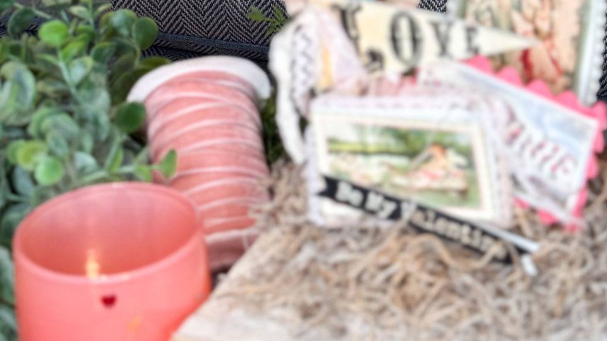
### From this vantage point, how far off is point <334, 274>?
approximately 32.1 in

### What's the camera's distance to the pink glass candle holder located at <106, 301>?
approximately 31.5 in

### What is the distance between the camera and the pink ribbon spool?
approximately 36.7 in

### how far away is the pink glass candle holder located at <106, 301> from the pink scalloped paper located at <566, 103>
approximately 9.5 in

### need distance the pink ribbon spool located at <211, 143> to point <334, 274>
approximately 5.7 in

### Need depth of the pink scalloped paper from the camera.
approximately 32.4 in

